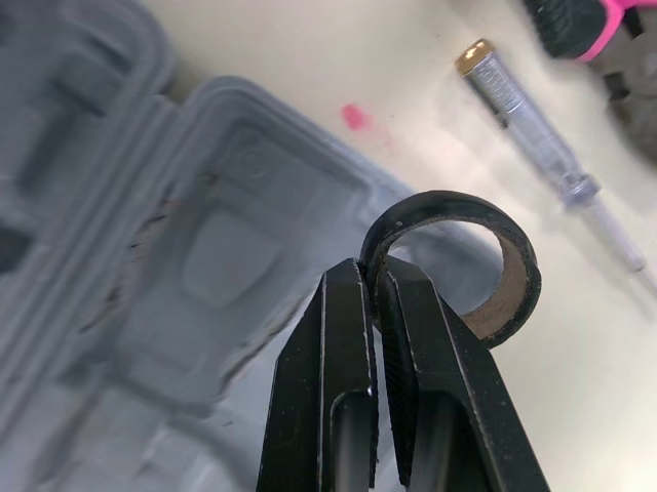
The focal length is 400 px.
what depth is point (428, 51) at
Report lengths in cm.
around 13.4 centimeters
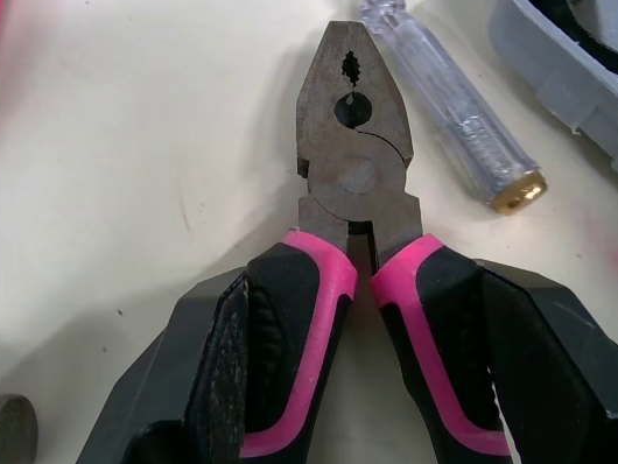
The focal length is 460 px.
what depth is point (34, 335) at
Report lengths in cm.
around 9.9 centimeters
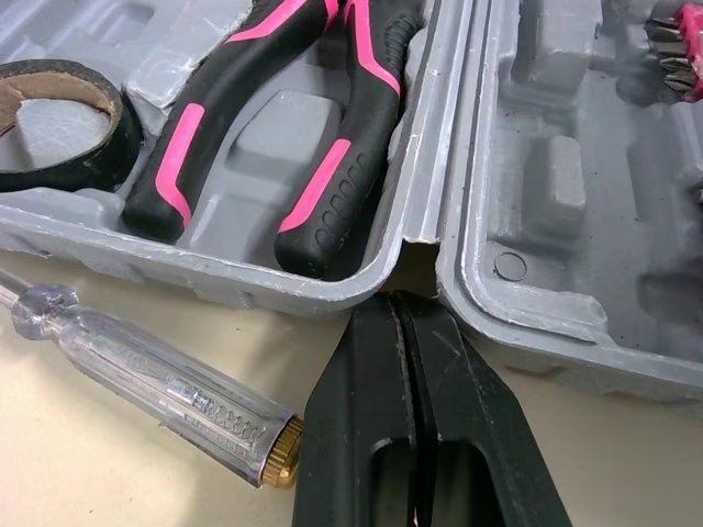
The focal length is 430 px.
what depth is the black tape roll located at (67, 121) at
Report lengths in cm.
around 10.9 centimeters
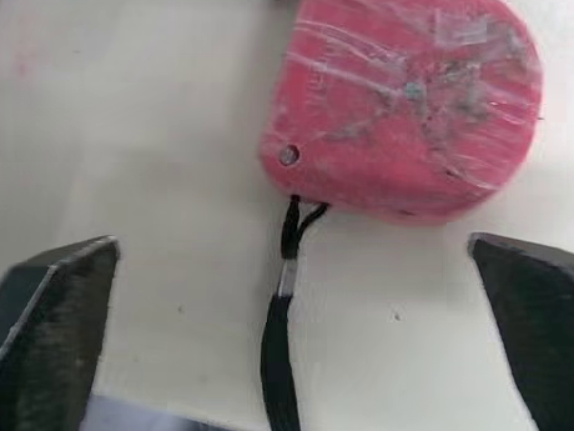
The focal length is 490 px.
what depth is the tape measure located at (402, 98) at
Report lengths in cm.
around 11.0 centimeters
